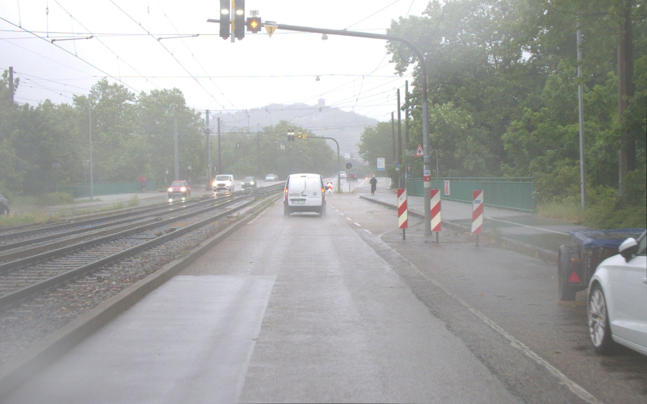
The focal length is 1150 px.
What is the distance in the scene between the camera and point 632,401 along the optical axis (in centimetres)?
808

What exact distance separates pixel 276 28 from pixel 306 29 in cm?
81

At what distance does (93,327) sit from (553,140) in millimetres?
39294

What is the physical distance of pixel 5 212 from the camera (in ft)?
118

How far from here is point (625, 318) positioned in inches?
378

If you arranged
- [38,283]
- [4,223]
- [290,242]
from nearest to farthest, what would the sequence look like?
[38,283]
[290,242]
[4,223]

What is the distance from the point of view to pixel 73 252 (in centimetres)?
2371

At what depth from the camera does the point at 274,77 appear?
31.4 meters

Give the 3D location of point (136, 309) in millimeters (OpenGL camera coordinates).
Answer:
(-2104, -1267, -13166)

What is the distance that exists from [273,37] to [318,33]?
3.99 ft

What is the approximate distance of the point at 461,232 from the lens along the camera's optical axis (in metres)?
31.6

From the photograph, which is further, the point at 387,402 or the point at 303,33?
the point at 303,33

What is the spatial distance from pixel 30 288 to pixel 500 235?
49.5 ft

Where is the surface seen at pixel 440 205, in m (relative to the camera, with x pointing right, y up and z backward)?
(2.84, -0.18, -27.54)

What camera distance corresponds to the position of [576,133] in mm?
45750

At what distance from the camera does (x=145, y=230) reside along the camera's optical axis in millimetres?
33605

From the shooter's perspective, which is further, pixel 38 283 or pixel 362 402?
pixel 38 283

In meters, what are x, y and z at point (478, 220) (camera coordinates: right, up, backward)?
(3.70, -0.52, -27.13)

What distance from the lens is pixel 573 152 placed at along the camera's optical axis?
45.8 m

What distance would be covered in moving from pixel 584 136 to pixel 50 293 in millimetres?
33289

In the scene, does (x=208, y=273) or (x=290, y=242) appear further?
(x=290, y=242)

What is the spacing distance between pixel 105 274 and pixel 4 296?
3229 millimetres

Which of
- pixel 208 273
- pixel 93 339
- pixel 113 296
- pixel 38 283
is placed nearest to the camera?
pixel 93 339
